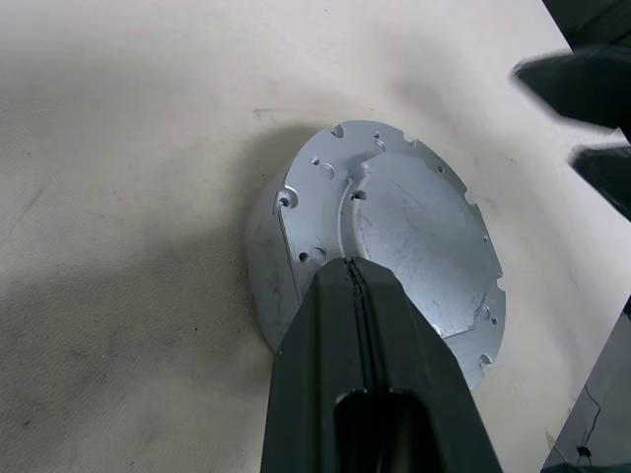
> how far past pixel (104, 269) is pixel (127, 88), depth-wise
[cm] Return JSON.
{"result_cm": 2.0}
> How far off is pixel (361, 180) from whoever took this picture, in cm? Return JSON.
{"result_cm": 11.9}
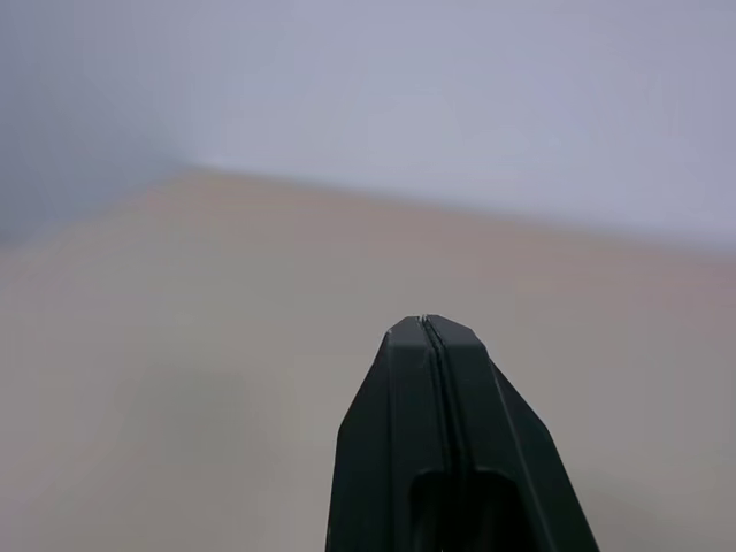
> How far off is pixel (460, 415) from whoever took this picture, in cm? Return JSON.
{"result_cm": 6.4}
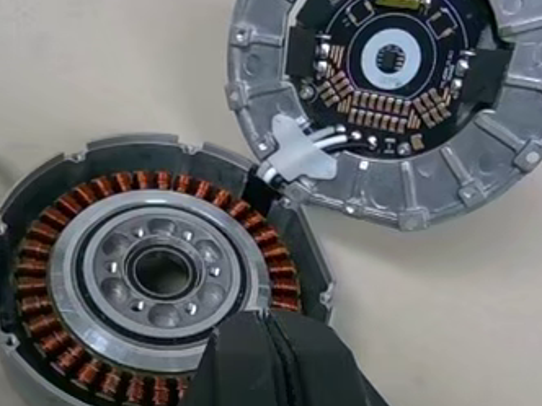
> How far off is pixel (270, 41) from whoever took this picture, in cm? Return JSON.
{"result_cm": 18.8}
